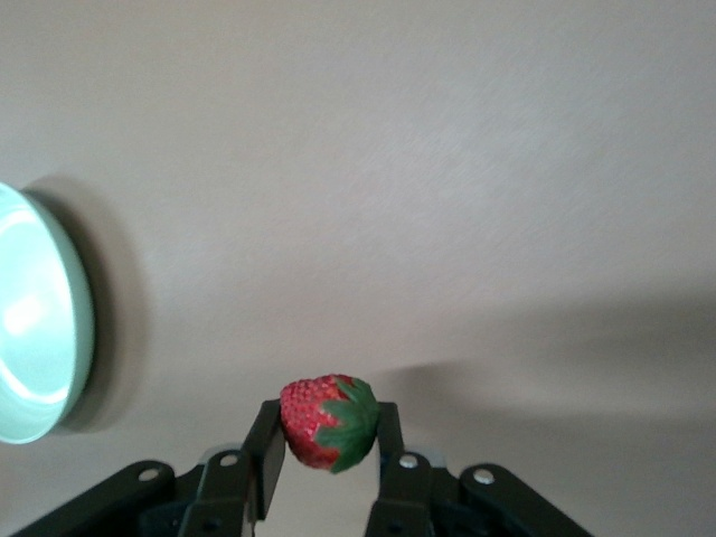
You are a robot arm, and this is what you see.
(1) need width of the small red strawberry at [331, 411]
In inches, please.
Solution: I'd put it at 1.3 in.
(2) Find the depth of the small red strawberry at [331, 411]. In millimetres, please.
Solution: Maybe 142 mm.
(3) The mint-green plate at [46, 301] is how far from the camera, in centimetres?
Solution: Around 32.2 cm.
